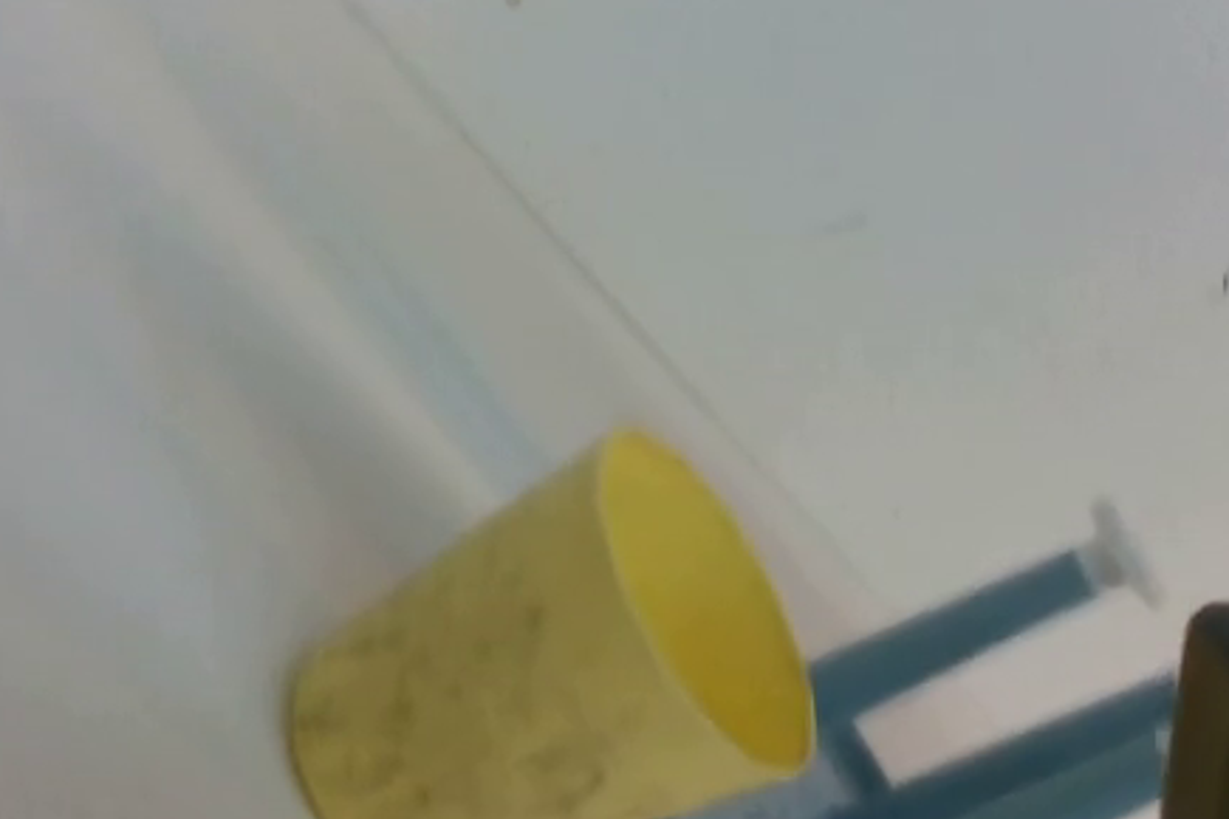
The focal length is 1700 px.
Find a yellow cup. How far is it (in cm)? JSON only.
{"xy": [586, 676], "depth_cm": 29.2}
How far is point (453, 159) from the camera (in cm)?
56.4
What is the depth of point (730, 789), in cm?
30.4
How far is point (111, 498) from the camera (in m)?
0.320
